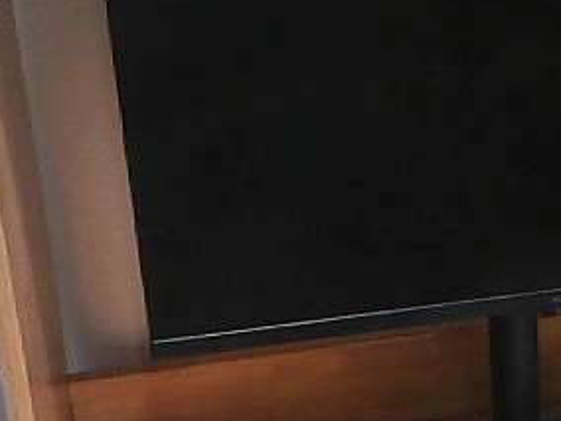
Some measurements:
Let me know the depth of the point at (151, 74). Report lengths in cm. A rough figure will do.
about 55 cm
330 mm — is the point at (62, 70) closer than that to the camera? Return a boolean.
false
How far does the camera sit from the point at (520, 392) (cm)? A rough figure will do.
about 71 cm
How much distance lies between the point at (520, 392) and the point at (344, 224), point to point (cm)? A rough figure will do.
about 23 cm
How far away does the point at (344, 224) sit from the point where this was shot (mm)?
about 580 mm
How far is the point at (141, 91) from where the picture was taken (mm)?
about 554 mm
